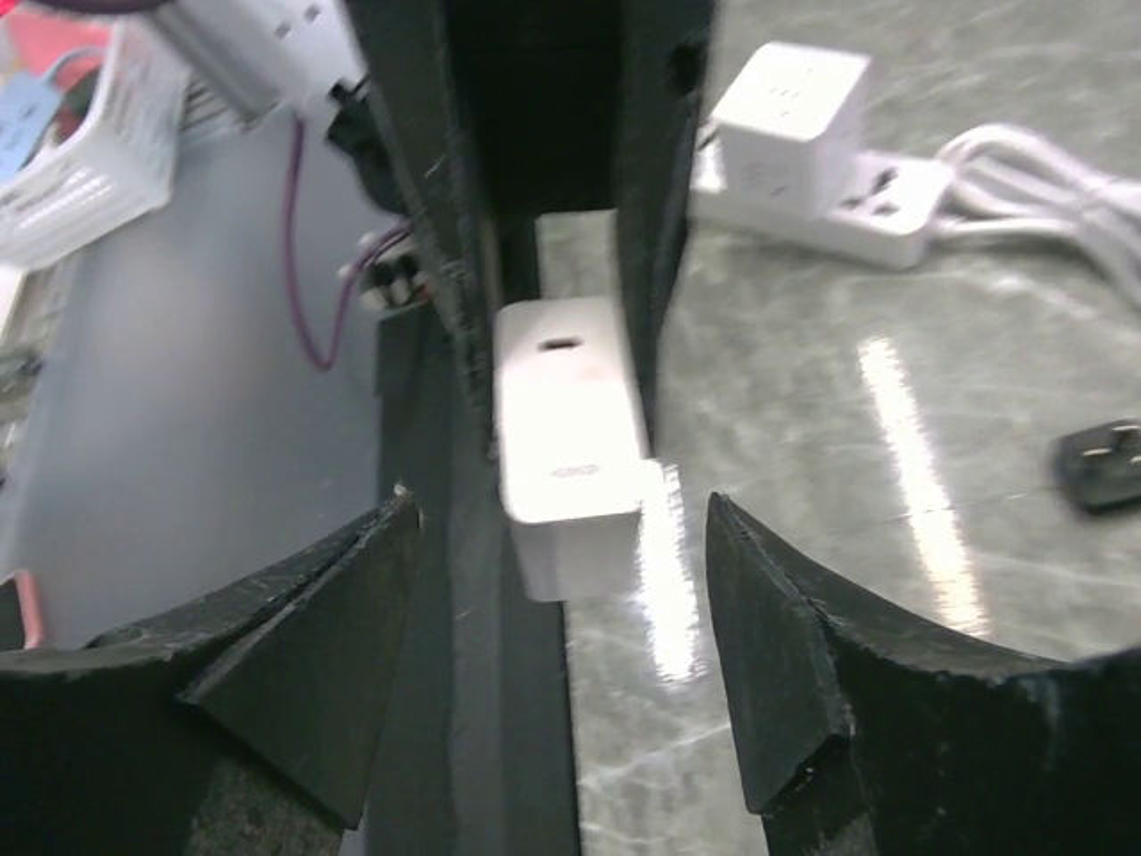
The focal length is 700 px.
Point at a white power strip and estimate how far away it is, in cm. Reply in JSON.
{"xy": [888, 207], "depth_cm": 37.6}
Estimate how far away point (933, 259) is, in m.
0.388
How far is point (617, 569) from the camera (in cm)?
16.5
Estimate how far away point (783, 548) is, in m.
0.111
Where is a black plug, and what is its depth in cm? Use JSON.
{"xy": [1097, 464], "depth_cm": 29.9}
